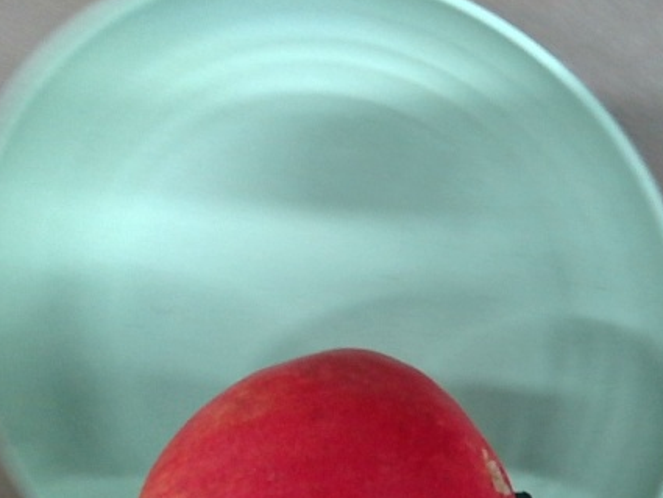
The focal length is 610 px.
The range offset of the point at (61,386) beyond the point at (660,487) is 5.6 cm.
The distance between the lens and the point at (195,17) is 17.7 cm.
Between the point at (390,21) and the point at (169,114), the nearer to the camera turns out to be the point at (390,21).
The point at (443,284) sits 18.2 cm from the camera.
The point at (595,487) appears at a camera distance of 17.2 cm.
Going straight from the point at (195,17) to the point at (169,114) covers 3.1 cm.
